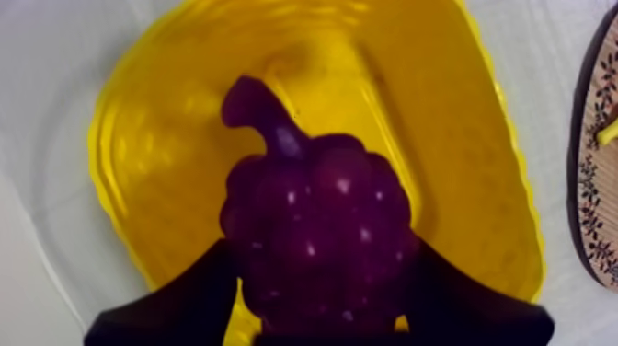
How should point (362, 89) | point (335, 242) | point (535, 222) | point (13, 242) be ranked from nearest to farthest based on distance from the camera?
point (335, 242) < point (535, 222) < point (362, 89) < point (13, 242)

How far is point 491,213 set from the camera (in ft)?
0.576

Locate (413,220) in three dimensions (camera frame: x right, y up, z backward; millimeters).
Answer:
(80, -34, -264)

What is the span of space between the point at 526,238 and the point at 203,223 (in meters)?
0.191

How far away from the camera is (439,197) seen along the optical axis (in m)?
0.245

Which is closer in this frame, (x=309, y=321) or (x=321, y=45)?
(x=309, y=321)

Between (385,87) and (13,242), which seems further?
(13,242)

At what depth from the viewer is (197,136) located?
243 millimetres

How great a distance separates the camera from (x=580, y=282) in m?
0.261

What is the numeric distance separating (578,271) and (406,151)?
21.9 cm

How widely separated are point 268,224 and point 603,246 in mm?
317

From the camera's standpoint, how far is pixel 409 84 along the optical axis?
209mm

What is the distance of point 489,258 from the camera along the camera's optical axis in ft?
0.614

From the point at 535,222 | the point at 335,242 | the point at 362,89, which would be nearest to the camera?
the point at 335,242

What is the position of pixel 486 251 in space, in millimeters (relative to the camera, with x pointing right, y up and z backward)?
(106, -45, -190)

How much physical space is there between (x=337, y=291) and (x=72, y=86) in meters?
0.302

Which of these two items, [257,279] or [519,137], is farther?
[519,137]

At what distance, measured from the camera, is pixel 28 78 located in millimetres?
269

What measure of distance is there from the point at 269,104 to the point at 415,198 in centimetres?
18.2

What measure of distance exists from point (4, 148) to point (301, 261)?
15.77 inches

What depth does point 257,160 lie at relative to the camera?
11.2 cm

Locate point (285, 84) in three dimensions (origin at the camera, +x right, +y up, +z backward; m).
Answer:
(-0.017, 0.064, -0.246)

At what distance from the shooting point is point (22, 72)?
268 millimetres
